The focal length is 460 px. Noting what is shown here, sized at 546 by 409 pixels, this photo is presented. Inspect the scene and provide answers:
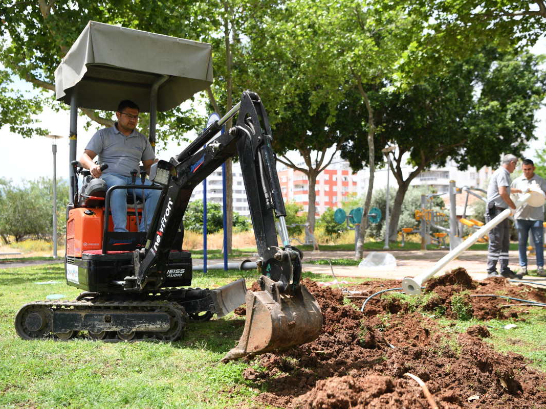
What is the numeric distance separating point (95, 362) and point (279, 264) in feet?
5.76

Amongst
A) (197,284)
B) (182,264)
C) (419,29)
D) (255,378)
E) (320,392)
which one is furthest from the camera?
(419,29)

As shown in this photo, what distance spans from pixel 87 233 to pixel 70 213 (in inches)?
21.0

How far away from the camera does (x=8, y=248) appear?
3279cm

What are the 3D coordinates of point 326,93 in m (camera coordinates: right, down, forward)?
(1.90, -3.94, 16.19)

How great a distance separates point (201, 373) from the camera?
132 inches

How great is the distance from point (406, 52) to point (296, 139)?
1161 cm

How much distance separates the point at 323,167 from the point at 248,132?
2184 cm

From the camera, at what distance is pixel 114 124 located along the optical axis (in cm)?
522

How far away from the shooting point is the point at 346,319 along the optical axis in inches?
175

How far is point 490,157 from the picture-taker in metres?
23.0

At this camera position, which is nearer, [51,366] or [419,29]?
[51,366]

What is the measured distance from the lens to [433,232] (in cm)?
2891

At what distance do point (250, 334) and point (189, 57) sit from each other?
3.41 meters

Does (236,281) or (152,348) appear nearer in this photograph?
(152,348)

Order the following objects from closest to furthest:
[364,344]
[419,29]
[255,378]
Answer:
[255,378] → [364,344] → [419,29]

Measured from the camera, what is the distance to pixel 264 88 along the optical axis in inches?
624

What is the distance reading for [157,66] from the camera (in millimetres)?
5027

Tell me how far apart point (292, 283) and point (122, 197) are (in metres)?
2.32

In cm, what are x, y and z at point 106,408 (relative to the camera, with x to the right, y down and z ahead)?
(-100, 122, 275)

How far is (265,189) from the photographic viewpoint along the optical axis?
3.24 meters

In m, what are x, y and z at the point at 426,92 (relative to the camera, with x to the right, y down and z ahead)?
(7.47, -5.45, 22.10)

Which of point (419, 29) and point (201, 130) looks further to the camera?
point (201, 130)
